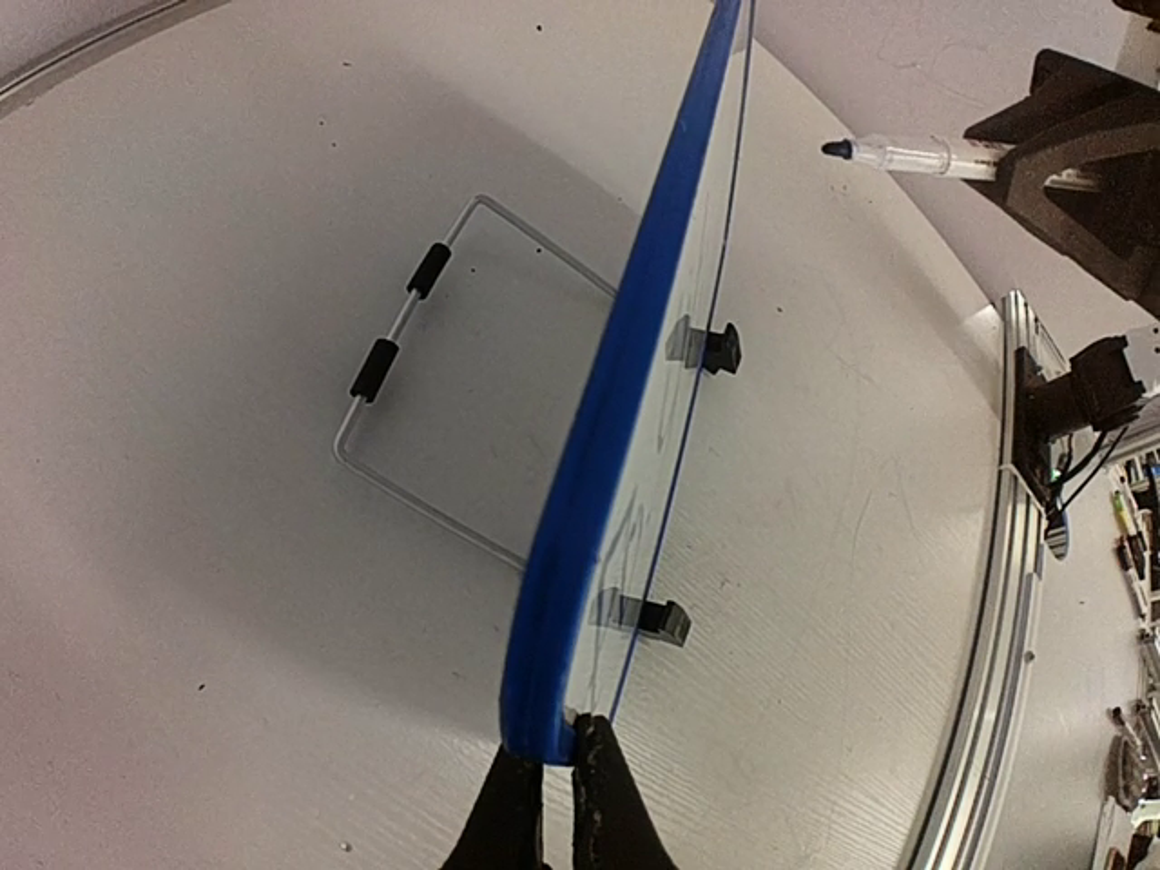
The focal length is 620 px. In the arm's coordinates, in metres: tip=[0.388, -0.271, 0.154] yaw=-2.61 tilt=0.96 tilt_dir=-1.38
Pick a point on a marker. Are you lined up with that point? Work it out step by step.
Marker: pixel (928, 154)
Where the gripper would land, going straight down: (398, 707)
Error right in the picture ~ 0.069 m
Error up in the picture ~ 0.118 m
Picture right, in the arm's axes = (cos(yaw), sin(yaw)) = (cos(-2.61), sin(-2.61)) = (-0.862, -0.507)
Picture up, in the arm's axes = (-sin(yaw), cos(yaw)) = (0.507, -0.862)
Move = error right * picture right + error up * picture up = 0.069 * (-0.862, -0.507) + 0.118 * (0.507, -0.862) = (0.000, -0.137) m
Goal = tip + move = (0.388, -0.271) + (0.000, -0.137) = (0.388, -0.408) m
Distance to move = sqrt(0.000**2 + (-0.137)**2) = 0.137 m
Lined up (within 0.02 m)? 0.137 >= 0.02, so no
